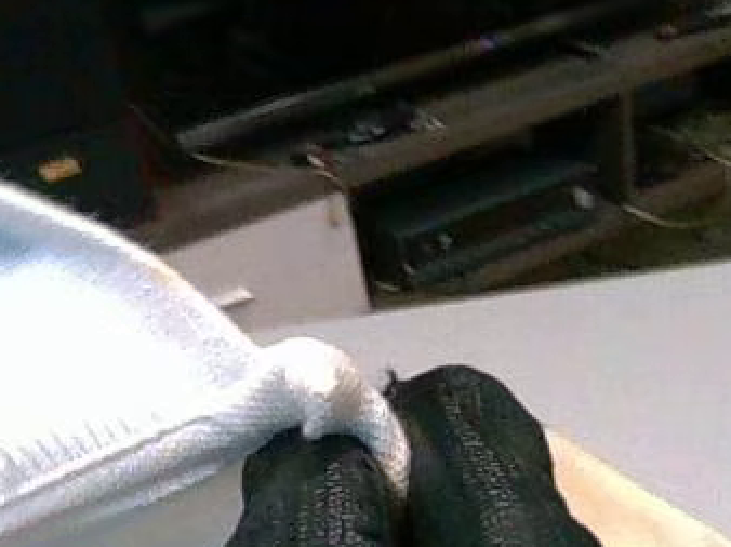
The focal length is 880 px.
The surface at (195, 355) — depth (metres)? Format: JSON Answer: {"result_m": 0.088}
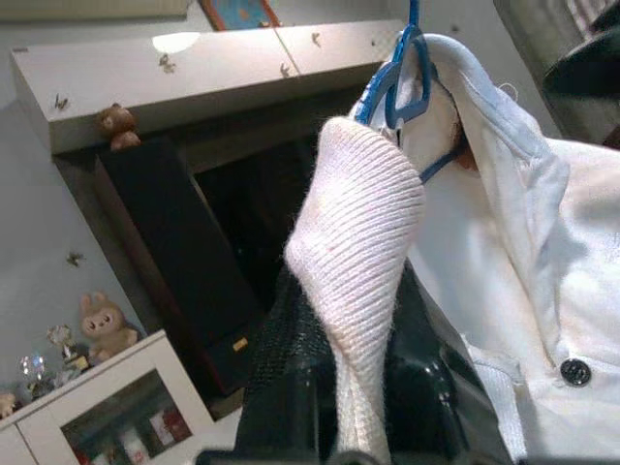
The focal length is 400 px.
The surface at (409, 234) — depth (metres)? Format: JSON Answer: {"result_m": 0.063}
